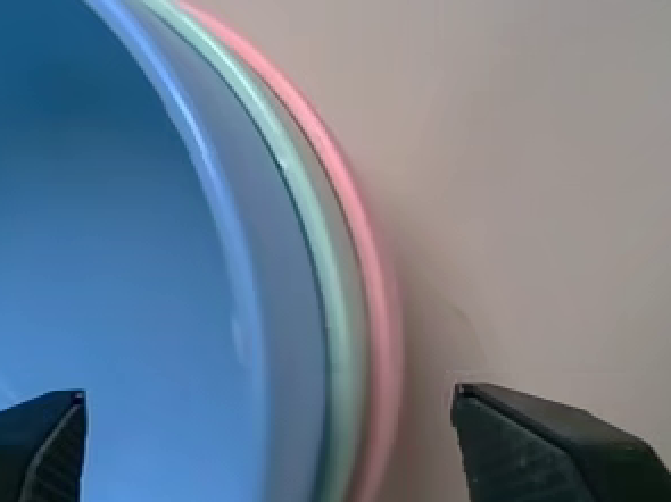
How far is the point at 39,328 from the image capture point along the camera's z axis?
0.656ft

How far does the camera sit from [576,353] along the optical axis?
183 millimetres

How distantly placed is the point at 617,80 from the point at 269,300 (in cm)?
9.7

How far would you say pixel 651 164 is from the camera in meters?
0.180

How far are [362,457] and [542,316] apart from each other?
0.157 ft

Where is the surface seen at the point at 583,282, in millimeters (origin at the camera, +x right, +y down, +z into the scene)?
(47, 7, 183)

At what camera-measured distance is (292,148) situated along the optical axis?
0.155m

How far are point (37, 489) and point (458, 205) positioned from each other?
0.134m

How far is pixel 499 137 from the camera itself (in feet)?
0.623

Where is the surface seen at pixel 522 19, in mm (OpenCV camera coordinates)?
(36, -45, 189)

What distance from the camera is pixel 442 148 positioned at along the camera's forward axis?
0.637ft

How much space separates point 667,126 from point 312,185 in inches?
2.78

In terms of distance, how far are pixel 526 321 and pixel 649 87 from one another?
4.9cm

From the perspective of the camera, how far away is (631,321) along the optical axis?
0.180 meters

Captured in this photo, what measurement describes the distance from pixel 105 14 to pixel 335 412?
0.068m

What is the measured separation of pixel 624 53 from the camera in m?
0.182

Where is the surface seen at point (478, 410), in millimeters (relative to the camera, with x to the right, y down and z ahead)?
(15, 17, 100)

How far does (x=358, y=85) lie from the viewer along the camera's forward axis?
0.659 ft
